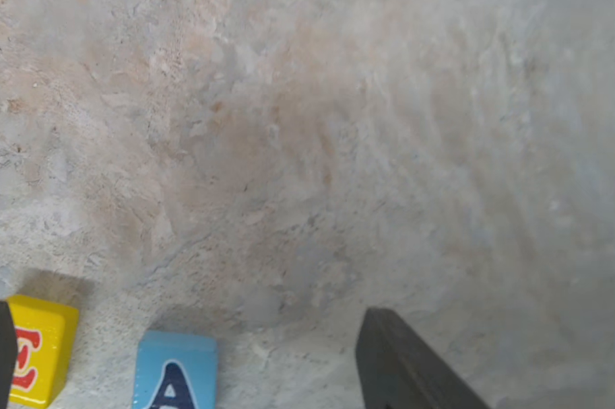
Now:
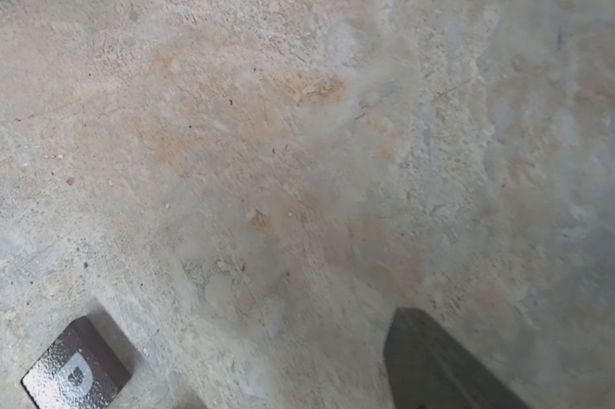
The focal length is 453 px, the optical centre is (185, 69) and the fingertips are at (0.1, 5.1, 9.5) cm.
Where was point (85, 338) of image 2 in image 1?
out of view
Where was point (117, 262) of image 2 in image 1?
out of view
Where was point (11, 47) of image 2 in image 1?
out of view
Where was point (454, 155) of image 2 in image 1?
out of view
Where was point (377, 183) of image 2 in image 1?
[87, 19]
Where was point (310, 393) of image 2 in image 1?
[111, 197]
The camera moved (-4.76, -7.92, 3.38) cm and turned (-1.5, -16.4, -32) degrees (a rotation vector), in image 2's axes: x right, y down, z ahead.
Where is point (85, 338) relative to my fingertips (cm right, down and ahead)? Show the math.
Match in image 1: out of view, so can't triangulate
Depth: about 18.1 cm
Right of the camera: about -3.9 cm
Down from the camera: about 10.0 cm
From the fingertips = (right, down, depth) - fingertips = (-3.9, 10.0, 18.1) - (0.1, 5.1, 9.5) = (-4.0, 4.9, 8.6) cm
Is that point where the fingertips would close? no
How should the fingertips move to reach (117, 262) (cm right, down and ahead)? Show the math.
Match in image 1: out of view, so can't triangulate
Depth: about 20.1 cm
Right of the camera: about -3.0 cm
Down from the camera: about 8.0 cm
From the fingertips = (right, down, depth) - fingertips = (-3.0, 8.0, 20.1) - (0.1, 5.1, 9.5) = (-3.1, 2.9, 10.6) cm
Is that point where the fingertips would close? no
